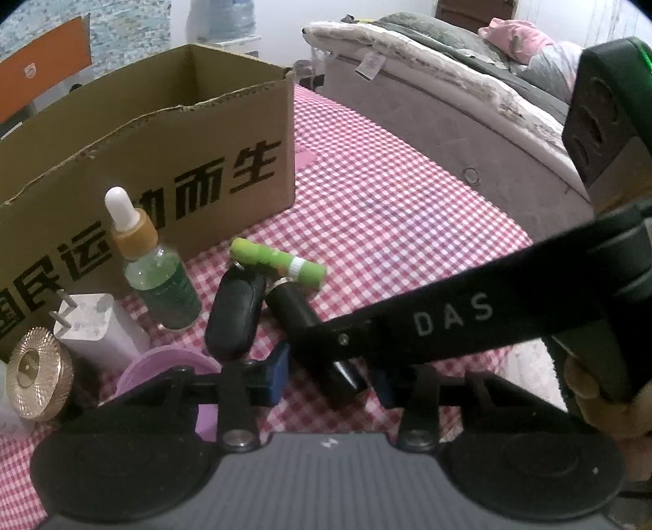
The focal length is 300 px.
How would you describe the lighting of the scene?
The scene is brightly lit, with the background near the bed looking pale and washed out.

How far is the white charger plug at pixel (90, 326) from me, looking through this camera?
approx. 4.5 inches

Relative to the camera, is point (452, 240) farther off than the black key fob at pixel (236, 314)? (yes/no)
yes

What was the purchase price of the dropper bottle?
The price of the dropper bottle cannot be determined from the photo.

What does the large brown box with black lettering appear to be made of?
Corrugated cardboard

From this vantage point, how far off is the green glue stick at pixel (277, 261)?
approx. 7.3 inches

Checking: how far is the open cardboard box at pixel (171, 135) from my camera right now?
approx. 4.9 inches

